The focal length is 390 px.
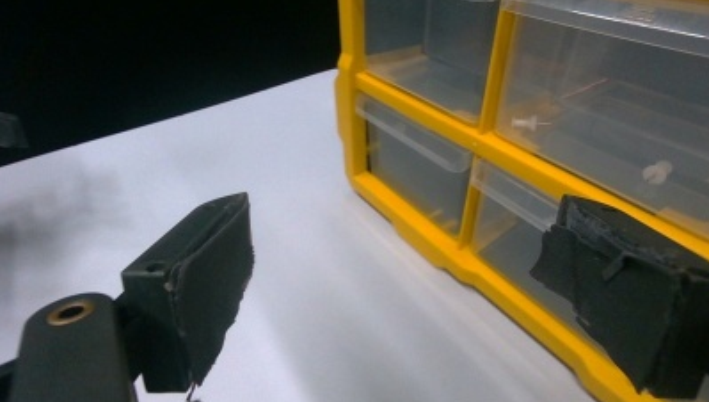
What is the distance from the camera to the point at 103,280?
1.008ft

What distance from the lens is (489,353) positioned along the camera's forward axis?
0.24 meters

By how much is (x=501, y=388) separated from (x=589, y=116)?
16.0 cm

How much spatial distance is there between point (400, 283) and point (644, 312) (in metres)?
0.23

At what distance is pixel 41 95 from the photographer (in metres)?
0.56

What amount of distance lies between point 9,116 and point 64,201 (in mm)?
121

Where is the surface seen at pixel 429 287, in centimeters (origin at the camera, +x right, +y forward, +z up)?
(5.5, 28.4, -6.3)

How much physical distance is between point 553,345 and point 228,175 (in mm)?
328

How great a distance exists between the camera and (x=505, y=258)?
247 mm

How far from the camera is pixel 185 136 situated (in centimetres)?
47.3

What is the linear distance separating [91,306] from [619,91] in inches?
7.25

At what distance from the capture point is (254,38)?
0.66m

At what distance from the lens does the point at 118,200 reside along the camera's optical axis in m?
0.38

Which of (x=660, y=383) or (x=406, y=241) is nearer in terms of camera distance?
(x=660, y=383)

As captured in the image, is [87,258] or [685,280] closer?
[685,280]

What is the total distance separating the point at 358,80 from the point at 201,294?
0.25 metres

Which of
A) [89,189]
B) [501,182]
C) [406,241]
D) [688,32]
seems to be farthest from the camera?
[89,189]

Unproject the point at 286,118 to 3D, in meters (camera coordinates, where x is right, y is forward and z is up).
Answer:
(-0.086, 0.495, 0.106)

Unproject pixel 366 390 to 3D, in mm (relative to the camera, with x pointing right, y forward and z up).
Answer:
(8, 231, -113)

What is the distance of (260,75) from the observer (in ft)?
2.28

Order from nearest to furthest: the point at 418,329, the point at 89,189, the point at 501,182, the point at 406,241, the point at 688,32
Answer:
1. the point at 688,32
2. the point at 501,182
3. the point at 418,329
4. the point at 406,241
5. the point at 89,189

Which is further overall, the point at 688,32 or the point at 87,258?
the point at 87,258

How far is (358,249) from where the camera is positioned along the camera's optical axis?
317 mm
